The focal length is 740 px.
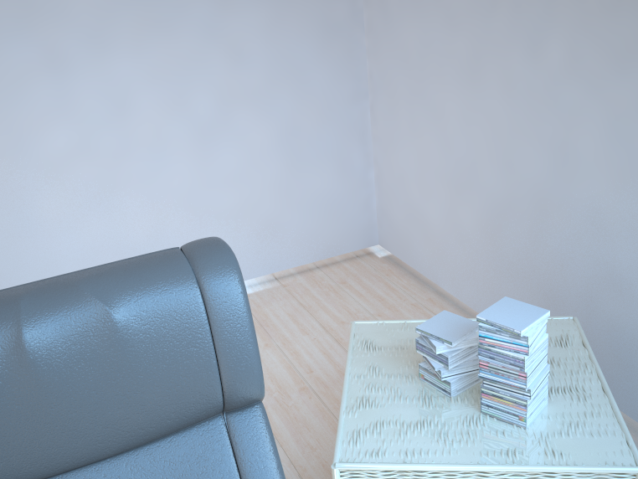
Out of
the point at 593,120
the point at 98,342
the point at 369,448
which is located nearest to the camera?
the point at 98,342

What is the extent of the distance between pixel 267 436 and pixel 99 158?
2453 millimetres

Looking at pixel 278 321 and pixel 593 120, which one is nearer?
pixel 593 120

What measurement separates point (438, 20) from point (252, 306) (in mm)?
1640

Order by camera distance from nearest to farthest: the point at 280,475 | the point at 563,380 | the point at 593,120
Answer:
the point at 280,475 < the point at 563,380 < the point at 593,120

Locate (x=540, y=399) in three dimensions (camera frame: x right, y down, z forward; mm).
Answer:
(579, 418, 1971)

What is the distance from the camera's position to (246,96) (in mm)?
3650

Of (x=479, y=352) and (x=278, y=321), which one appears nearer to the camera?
(x=479, y=352)

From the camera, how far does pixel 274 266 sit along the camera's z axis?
158 inches

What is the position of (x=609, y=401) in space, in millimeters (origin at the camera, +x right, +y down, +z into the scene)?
(772, 432, 2015)

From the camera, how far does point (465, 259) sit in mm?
3435

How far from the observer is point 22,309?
1.17 metres

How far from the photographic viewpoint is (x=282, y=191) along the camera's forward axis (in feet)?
12.8

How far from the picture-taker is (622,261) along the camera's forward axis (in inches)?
99.3

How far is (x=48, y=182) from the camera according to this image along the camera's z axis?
3.39 m

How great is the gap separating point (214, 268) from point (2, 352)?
364mm

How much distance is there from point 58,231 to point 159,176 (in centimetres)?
55

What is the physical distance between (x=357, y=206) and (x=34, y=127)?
1.73 m

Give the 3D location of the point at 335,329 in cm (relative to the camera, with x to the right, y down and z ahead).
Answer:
(8, 42, 350)

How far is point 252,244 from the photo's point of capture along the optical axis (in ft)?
12.9

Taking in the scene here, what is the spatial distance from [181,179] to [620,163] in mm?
2051

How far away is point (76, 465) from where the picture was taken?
1226 millimetres
